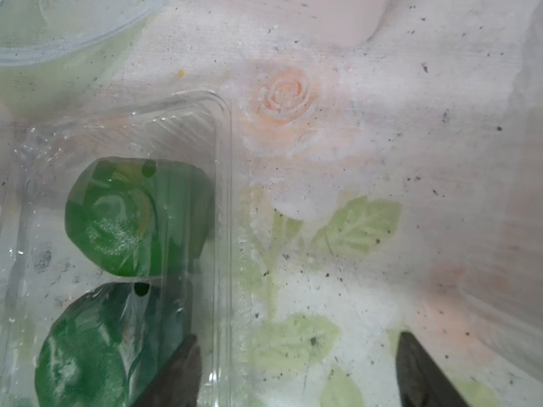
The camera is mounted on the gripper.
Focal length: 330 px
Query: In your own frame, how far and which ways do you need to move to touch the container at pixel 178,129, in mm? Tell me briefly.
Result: Estimate: 86 millimetres left, 0 millimetres up and 157 millimetres forward.
